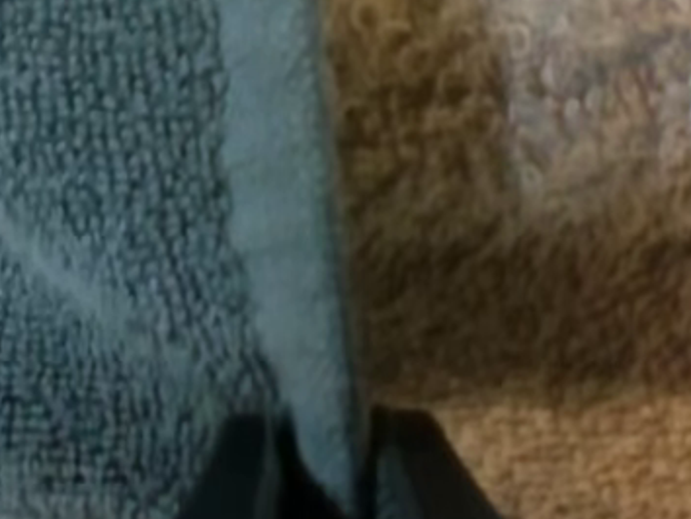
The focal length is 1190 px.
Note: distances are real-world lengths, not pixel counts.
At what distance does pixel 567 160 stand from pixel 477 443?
1.53 inches

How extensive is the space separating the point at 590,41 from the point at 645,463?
5.2cm

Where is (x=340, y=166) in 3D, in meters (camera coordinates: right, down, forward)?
(-0.001, -0.012, 0.150)

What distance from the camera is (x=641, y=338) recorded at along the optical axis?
0.485ft

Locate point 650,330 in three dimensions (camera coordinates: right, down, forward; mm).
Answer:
(37, 9, 147)

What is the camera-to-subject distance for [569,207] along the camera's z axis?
14.7 cm

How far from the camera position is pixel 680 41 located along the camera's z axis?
0.139 metres

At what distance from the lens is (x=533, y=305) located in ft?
0.494

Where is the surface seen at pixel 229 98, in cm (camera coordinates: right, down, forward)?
(-1.3, -1.8, 13.2)

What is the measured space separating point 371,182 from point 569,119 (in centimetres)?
2.5

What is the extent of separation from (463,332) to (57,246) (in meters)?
0.052

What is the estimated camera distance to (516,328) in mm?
152

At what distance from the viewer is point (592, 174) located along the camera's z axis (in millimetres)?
145

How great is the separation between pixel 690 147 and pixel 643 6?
0.056 feet

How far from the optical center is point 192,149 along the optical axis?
13.3 cm

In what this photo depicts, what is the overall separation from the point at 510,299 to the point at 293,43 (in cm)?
4.5

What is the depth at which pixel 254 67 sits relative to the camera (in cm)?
13.0

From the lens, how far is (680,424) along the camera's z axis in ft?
0.489
